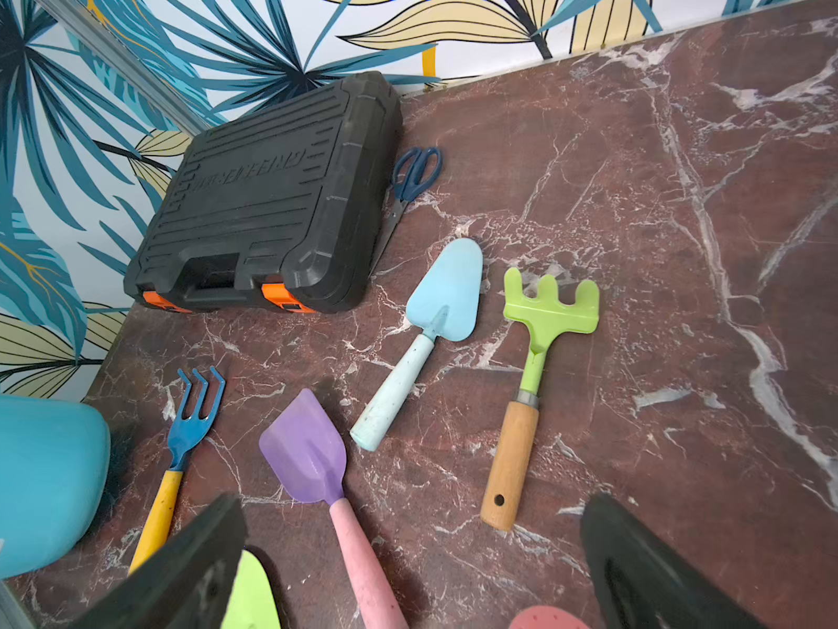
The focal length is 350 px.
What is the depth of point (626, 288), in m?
0.278
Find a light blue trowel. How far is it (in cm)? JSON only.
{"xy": [442, 304], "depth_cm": 33.3}
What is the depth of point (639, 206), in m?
0.298
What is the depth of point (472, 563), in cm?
25.3
